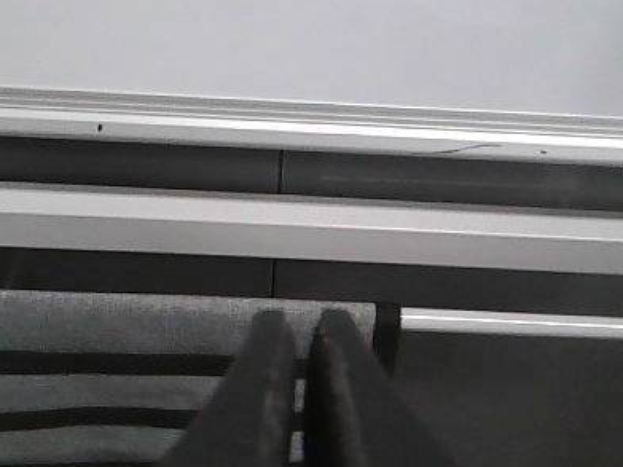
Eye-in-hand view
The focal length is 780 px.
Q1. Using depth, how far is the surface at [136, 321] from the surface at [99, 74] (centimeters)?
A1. About 12.6 cm

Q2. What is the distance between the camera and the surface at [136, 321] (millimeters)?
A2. About 359 mm

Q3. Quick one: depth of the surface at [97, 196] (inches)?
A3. About 12.6 in

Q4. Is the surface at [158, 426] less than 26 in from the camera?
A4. Yep

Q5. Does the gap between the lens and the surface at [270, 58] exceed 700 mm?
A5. Nope

